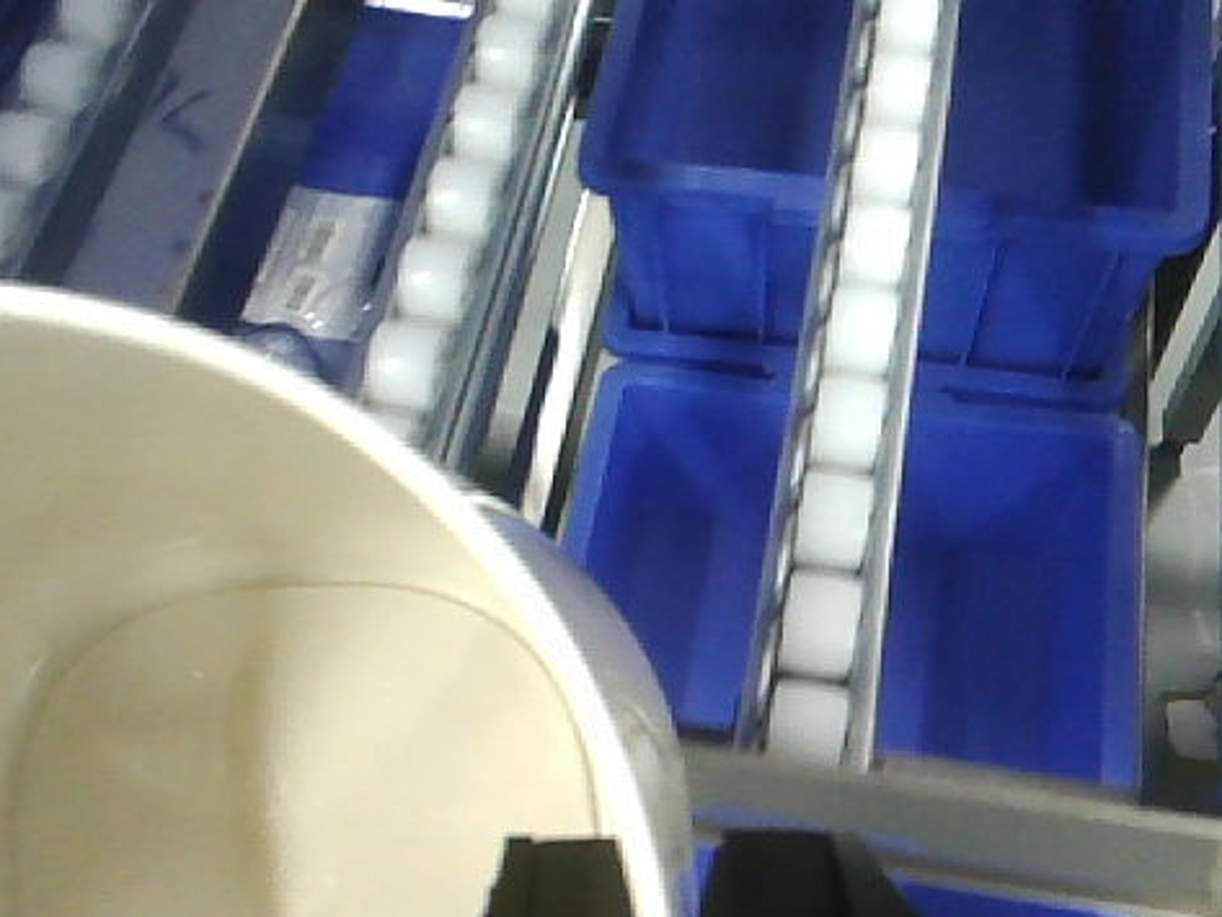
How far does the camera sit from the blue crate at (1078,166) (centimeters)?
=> I'd estimate 87.4 cm.
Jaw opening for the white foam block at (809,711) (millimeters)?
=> Looks like 24 mm.
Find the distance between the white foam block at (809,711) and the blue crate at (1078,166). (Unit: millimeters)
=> That's roughly 632 mm.
